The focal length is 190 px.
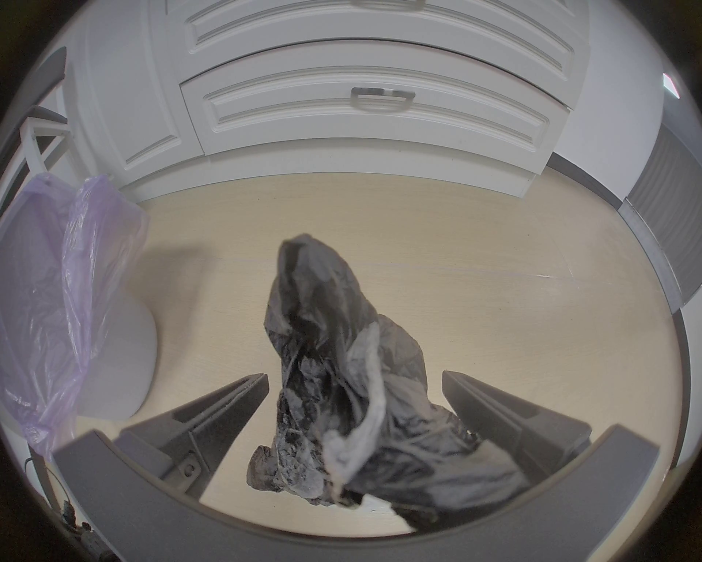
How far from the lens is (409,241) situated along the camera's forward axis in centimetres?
27.2

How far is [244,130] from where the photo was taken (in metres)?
0.293

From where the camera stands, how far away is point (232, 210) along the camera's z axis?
32.6 cm

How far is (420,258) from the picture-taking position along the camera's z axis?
9.97 inches

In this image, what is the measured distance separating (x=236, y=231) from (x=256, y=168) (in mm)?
200

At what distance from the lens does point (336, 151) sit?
346 millimetres

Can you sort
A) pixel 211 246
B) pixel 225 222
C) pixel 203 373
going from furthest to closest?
pixel 225 222
pixel 211 246
pixel 203 373

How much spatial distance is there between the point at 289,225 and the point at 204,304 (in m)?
0.173

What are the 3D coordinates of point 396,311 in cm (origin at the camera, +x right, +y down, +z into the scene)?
(5.2, 3.3, 21.0)

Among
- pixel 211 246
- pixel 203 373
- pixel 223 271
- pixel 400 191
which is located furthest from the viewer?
pixel 400 191

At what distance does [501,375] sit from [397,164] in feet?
1.353

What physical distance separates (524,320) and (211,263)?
46.0 centimetres

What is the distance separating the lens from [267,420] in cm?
14.6

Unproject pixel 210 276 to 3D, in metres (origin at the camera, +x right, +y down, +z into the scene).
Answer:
(-0.208, -0.008, 0.240)

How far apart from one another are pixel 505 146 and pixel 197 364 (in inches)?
24.94

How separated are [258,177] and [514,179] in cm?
62.0

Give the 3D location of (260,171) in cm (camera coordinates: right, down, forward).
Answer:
(-21.4, -26.0, 38.3)

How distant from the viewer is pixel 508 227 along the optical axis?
0.301m

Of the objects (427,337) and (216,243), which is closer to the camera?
(427,337)

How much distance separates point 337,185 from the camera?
35.9 cm

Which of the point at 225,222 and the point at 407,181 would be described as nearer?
the point at 225,222

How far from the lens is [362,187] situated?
1.159 feet

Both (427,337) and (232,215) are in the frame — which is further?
(232,215)
